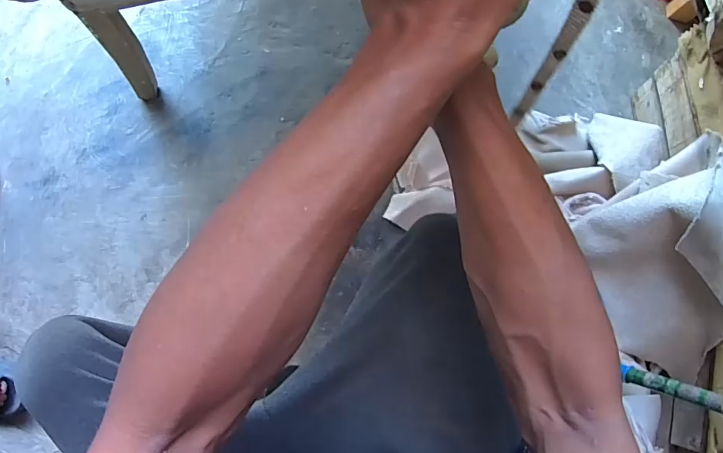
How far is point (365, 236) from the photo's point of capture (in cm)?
76.7

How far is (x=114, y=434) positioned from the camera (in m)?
0.185

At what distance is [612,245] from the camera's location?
608 mm

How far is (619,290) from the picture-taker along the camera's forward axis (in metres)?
0.622

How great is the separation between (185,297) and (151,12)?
2.917 ft

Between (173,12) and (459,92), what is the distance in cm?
81.0

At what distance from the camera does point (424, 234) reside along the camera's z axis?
443 millimetres

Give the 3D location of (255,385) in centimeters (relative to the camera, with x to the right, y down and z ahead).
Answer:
(-5.0, 7.7, 21.6)

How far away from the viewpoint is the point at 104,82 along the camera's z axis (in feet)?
2.666

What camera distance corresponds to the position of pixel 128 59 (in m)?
0.662

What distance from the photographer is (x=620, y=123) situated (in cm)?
73.1

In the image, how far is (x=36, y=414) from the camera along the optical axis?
0.313 meters

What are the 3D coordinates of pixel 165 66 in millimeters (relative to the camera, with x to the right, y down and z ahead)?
(-370, -312, 820)

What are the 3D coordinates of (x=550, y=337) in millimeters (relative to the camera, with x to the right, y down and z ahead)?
(116, 65, 265)

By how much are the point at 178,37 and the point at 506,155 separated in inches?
30.93
